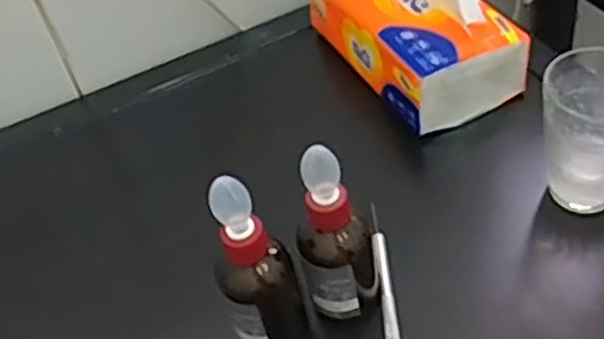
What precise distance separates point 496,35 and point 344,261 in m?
0.221

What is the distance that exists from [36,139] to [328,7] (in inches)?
9.93

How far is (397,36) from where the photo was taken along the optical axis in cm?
54.9

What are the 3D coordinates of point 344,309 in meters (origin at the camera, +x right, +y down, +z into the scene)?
(0.026, 0.084, 0.447)

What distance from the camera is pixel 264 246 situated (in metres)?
0.403

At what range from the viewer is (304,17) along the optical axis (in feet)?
2.204

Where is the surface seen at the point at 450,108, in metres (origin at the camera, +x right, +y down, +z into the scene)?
(0.110, -0.045, 0.550)

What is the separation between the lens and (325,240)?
0.423 meters

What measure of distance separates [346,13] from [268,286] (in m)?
0.267

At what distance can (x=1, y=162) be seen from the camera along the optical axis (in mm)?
589

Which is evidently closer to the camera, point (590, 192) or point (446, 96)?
point (590, 192)

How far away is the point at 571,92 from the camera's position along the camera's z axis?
1.563 ft

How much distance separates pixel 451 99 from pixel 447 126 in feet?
0.077

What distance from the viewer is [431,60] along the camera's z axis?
0.524 meters

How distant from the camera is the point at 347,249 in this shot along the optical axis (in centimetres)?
42.8

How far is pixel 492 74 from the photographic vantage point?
54.9cm

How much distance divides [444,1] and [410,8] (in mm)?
27

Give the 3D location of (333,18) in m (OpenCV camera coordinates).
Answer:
(0.027, -0.124, 0.620)

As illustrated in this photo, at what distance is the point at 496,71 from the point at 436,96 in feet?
0.172
